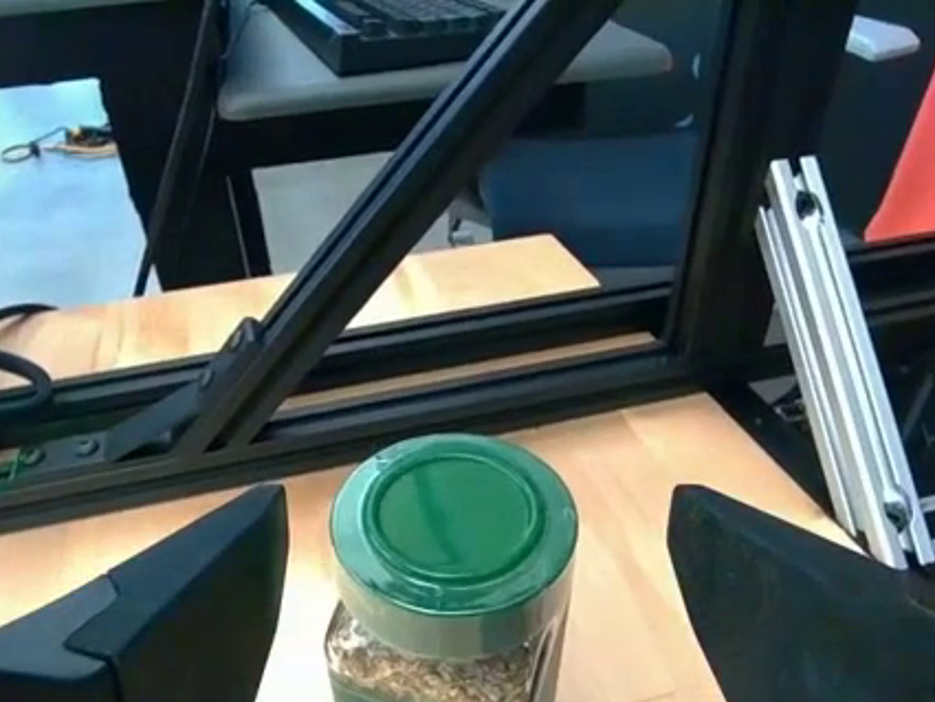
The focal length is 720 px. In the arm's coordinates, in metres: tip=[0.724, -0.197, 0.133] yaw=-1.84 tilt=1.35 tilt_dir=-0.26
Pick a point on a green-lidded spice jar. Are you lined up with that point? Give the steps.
Green-lidded spice jar: at (456, 509)
Where the gripper would land if lowered straight down: (477, 588)
Gap right in the picture ~ -0.003 m
Gap up in the picture ~ 0.017 m
Picture right, in the arm's axes = (cos(yaw), sin(yaw)) = (cos(-1.84), sin(-1.84)) = (-0.266, -0.964)
Picture up, in the arm's axes = (-sin(yaw), cos(yaw)) = (0.964, -0.266)
Move = gap right * picture right + gap up * picture up = -0.003 * (-0.266, -0.964) + 0.017 * (0.964, -0.266) = (0.017, -0.002) m
Target = tip + move = (0.724, -0.197) + (0.017, -0.002) = (0.741, -0.199) m
Distance to move = sqrt(0.017**2 + (-0.002)**2) = 0.017 m
Lined up (within 0.02 m)? 0.017 < 0.02, so yes
